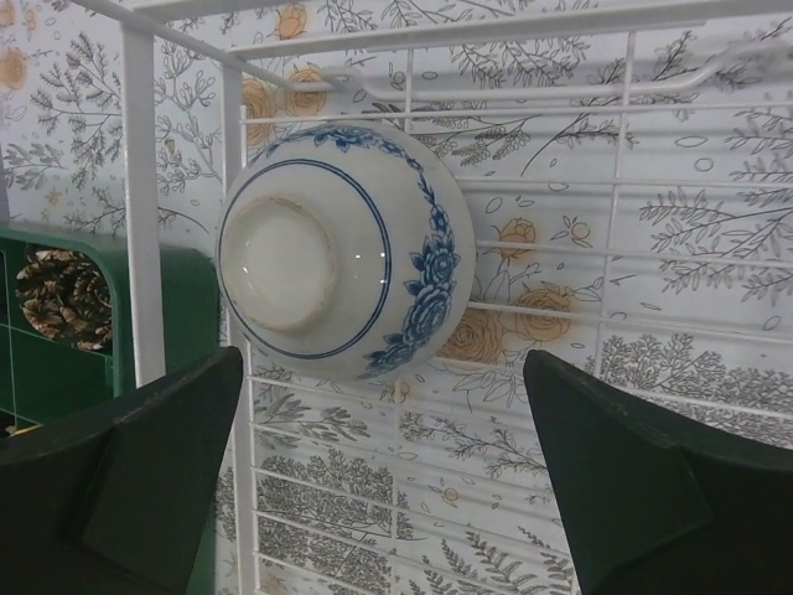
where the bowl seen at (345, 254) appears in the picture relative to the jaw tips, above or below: above
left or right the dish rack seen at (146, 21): left
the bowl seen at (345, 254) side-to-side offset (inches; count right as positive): -0.5
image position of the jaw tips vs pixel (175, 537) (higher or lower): higher
